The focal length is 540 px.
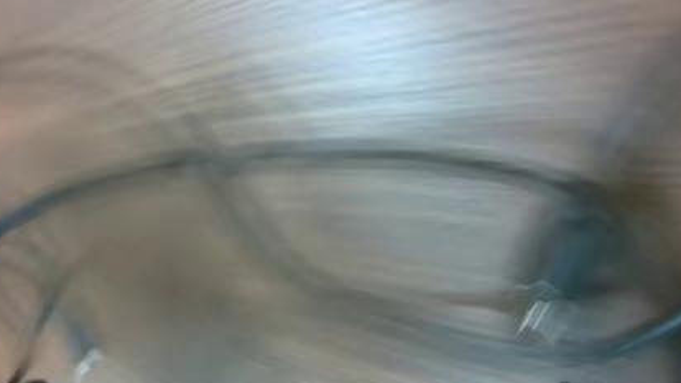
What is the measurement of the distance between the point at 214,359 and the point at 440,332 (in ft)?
0.372

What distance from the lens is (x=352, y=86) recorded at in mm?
141

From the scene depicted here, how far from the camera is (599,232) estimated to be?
108mm

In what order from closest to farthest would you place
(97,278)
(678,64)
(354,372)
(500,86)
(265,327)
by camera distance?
(678,64) < (500,86) < (354,372) < (265,327) < (97,278)

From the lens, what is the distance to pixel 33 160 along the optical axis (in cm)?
30.3

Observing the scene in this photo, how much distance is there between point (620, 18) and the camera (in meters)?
0.099

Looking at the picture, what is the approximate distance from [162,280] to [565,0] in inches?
7.46

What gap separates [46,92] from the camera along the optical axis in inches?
10.67

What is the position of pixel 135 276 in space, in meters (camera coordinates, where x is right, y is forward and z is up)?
(-0.097, 0.246, -0.041)

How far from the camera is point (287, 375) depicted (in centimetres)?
18.4

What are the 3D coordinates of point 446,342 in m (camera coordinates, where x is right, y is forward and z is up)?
(0.027, 0.137, -0.039)

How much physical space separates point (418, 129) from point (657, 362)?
70 millimetres

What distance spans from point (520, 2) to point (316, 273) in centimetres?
9.4

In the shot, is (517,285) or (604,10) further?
(517,285)

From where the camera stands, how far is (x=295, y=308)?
174 mm

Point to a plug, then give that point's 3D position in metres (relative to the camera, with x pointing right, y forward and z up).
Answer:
(551, 303), at (0.046, 0.117, -0.024)

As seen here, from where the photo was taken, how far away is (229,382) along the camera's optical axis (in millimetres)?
210

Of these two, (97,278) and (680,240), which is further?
(97,278)
